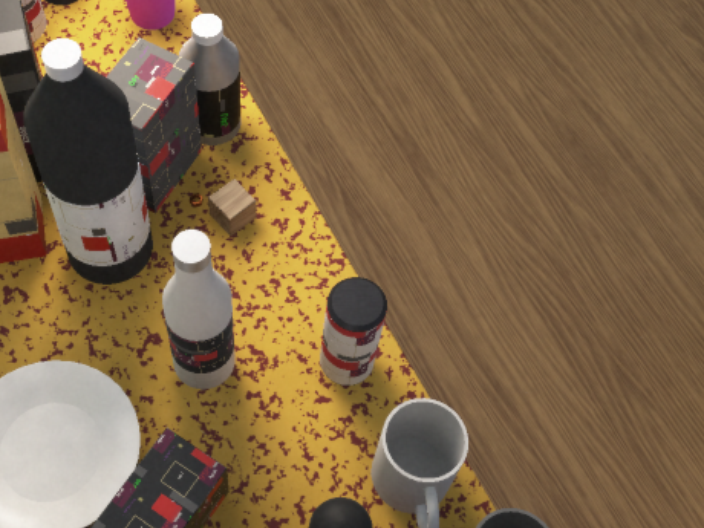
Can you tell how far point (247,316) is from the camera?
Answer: 1045 mm
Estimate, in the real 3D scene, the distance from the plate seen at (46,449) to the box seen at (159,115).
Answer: 328 mm
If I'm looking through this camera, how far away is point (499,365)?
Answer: 2055 mm
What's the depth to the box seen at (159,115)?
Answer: 980 mm
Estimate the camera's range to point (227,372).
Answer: 1000 mm
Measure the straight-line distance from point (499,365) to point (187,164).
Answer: 1094 mm
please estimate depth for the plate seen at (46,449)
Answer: 962 mm
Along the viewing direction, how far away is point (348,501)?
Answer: 919 mm
